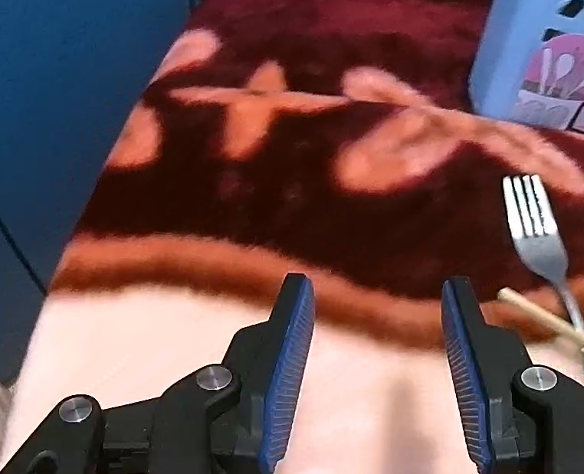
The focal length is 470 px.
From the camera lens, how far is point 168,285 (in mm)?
187

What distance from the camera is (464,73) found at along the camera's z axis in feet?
0.984

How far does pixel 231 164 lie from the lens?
228mm

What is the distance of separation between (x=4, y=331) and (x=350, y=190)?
2.280 ft

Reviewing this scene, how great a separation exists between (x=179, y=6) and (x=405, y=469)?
25.04 inches

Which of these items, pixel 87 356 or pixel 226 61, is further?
pixel 226 61

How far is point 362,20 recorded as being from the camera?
0.324 meters

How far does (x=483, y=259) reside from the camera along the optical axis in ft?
0.634

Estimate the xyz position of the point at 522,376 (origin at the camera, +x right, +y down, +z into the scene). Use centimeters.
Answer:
(4.1, 2.7, 7.7)

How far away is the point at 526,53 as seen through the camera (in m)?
0.223

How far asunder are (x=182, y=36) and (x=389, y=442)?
284mm

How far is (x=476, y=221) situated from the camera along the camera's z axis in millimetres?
206

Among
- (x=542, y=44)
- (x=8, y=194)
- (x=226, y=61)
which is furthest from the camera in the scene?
(x=8, y=194)

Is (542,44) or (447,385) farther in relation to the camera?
(542,44)

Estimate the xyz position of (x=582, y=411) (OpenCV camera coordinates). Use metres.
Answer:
(0.047, 0.032, 0.065)

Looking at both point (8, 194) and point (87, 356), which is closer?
point (87, 356)

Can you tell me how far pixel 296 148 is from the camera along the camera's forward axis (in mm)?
235

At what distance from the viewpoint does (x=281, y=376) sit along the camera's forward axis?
0.089 m

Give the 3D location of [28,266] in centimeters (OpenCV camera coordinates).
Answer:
(-40.6, 5.9, 64.7)

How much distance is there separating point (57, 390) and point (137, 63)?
0.552 metres

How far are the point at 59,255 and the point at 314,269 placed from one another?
24.59 inches

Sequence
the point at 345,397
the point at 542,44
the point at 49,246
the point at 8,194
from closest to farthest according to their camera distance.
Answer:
1. the point at 345,397
2. the point at 542,44
3. the point at 8,194
4. the point at 49,246

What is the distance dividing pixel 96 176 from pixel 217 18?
428 mm
